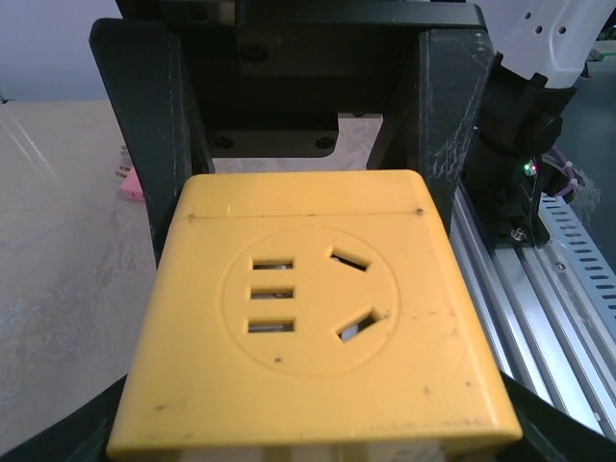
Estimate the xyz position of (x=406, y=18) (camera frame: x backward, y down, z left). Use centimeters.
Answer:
(-10.0, -5.7, -2.6)

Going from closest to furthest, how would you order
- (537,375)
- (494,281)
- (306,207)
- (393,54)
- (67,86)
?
(306,207) < (393,54) < (537,375) < (494,281) < (67,86)

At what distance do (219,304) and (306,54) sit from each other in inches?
3.03

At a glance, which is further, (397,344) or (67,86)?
(67,86)

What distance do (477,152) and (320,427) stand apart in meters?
0.436

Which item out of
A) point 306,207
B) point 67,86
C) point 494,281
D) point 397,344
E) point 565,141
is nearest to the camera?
point 397,344

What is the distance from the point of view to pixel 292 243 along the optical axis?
0.237 feet

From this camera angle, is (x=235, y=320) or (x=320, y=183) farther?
(x=320, y=183)

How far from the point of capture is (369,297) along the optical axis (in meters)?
0.064

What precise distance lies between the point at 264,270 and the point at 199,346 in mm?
17

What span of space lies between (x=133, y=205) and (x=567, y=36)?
0.465m

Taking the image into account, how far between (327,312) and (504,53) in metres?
0.380

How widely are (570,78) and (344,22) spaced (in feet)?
1.072

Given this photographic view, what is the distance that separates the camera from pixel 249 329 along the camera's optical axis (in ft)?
0.205

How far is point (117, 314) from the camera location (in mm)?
360

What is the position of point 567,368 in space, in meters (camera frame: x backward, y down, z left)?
(-0.324, 0.118, -0.225)

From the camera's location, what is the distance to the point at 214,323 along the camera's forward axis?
0.061 m

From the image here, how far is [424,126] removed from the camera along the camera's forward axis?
0.320 ft

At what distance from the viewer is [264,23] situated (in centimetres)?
9.5

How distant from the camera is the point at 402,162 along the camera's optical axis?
0.109 metres

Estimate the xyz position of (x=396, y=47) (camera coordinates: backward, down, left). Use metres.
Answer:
(-0.106, -0.052, -0.025)

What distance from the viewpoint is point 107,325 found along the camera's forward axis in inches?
13.85

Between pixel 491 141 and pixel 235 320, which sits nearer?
pixel 235 320
